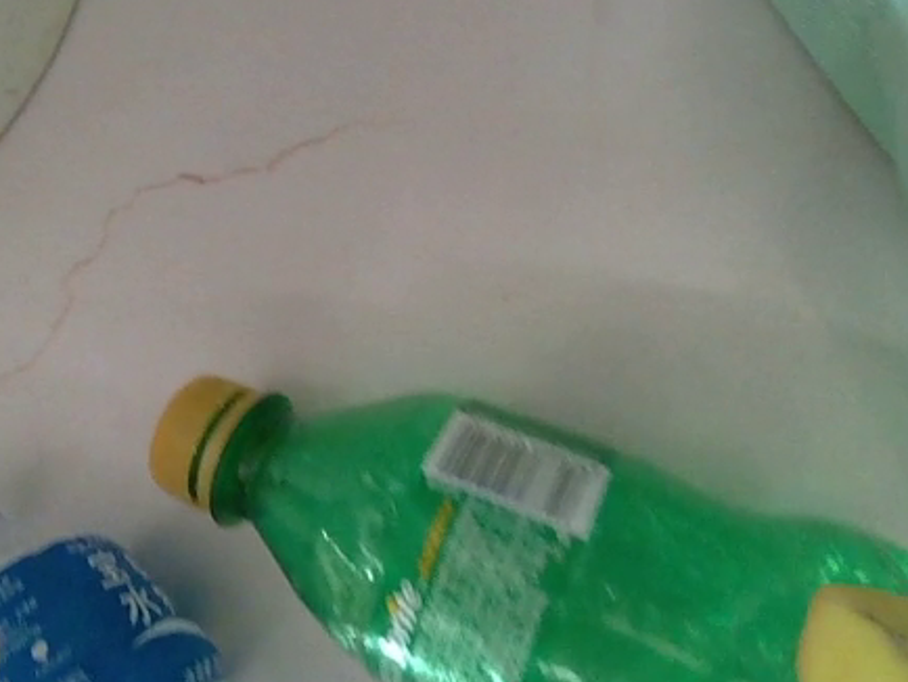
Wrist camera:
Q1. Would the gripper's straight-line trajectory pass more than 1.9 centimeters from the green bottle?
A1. yes

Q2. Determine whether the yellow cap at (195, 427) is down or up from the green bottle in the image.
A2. up

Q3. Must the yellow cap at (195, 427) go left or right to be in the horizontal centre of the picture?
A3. right

